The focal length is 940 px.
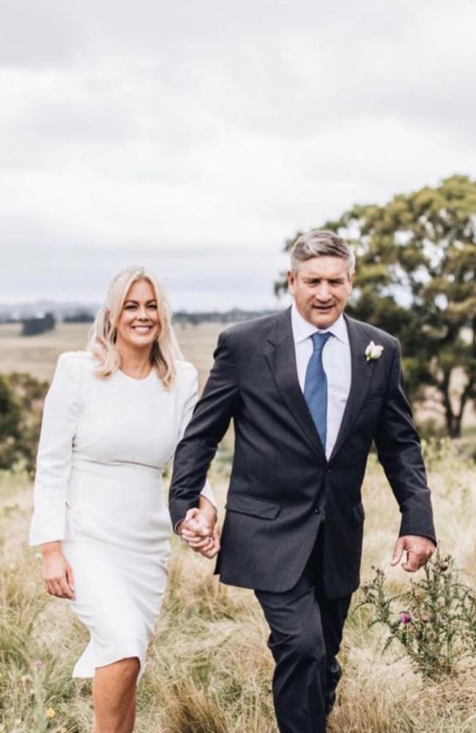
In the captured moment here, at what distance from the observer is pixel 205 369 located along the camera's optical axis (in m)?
28.2

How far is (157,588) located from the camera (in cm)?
405

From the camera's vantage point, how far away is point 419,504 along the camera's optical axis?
3957 millimetres

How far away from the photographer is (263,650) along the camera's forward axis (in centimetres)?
487

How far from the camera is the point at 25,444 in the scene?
3375 centimetres

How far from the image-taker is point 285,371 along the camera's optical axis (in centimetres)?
381

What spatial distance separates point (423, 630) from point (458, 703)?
0.34 meters

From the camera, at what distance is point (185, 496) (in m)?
3.86

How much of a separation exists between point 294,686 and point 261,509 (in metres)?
0.70

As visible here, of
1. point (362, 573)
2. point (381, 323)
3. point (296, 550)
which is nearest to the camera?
point (296, 550)

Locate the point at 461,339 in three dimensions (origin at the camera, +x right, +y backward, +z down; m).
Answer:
(7.89, -33.19, -0.97)

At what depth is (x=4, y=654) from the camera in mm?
4930

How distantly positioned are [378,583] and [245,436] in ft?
2.97

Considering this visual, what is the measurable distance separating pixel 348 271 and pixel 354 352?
0.34 m

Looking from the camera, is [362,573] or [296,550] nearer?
[296,550]

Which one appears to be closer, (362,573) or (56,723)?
(56,723)

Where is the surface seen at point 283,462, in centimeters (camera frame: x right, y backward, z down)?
(18, -378, 38)

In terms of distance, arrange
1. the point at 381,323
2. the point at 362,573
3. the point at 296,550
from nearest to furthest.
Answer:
1. the point at 296,550
2. the point at 362,573
3. the point at 381,323

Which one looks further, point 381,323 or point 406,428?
point 381,323

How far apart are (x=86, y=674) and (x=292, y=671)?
0.83 meters

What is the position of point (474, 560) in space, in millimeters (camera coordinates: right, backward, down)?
(1458, -5793, 1192)

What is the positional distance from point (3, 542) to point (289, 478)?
4.14 metres

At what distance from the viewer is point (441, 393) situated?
3269 cm
